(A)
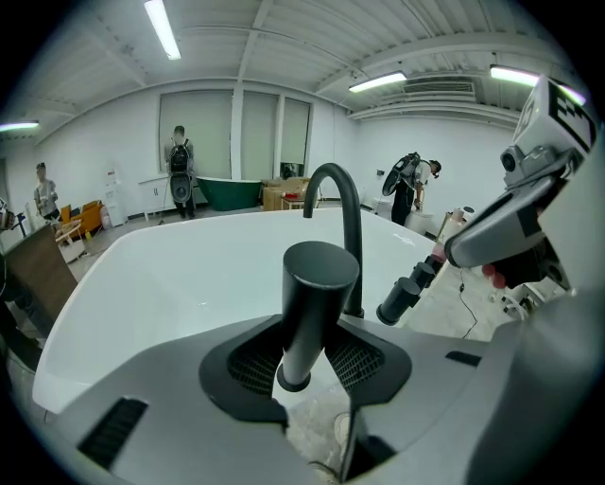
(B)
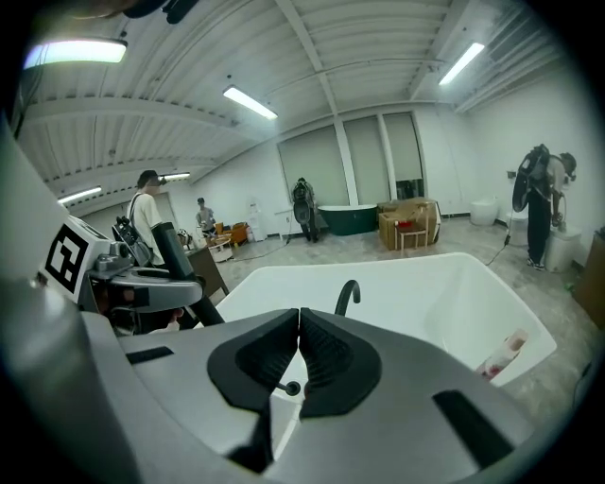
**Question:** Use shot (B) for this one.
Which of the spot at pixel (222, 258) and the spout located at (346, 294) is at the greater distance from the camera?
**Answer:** the spot at pixel (222, 258)

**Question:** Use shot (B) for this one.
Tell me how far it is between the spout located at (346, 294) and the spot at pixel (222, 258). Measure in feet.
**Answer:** 11.4 ft

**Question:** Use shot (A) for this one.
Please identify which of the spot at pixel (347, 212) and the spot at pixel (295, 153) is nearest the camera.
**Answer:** the spot at pixel (347, 212)

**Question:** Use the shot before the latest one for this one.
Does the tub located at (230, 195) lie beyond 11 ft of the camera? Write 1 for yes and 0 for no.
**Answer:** 0

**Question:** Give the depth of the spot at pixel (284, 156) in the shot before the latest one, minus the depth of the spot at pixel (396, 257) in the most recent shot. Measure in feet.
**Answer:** 4.7 ft

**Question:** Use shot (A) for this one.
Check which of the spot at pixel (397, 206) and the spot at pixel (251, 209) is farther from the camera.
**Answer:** the spot at pixel (251, 209)

